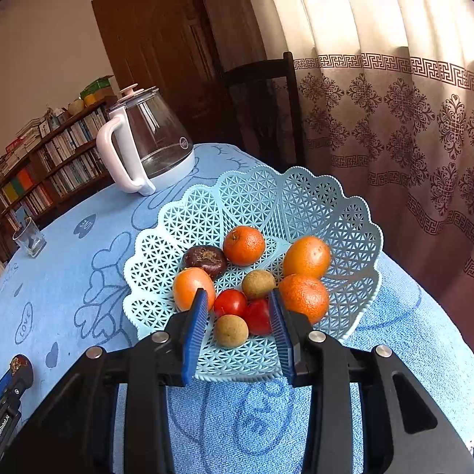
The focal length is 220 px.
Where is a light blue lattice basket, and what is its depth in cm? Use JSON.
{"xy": [312, 204], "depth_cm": 22.0}
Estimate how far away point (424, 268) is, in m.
0.519
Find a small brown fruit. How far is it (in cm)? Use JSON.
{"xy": [231, 331], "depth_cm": 14.5}
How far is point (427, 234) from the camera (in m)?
0.455
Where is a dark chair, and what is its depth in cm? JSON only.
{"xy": [264, 109], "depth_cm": 96.0}
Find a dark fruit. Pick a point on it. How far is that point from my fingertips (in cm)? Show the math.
Where the fingertips would meet: at (238, 300), depth ~ 12.9 cm
Dark fruit: at (205, 258), depth ~ 20.7 cm
Forward = object depth - fingertip depth = 20.7 - 12.9 = 7.8 cm
Right of the fingertips ~ -3.0 cm
Down from the fingertips ~ -1.9 cm
Distance = sqrt(forward**2 + right**2 + down**2) = sqrt(7.8**2 + (-3.0)**2 + (-1.9)**2) = 8.6 cm
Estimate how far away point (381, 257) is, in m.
0.187
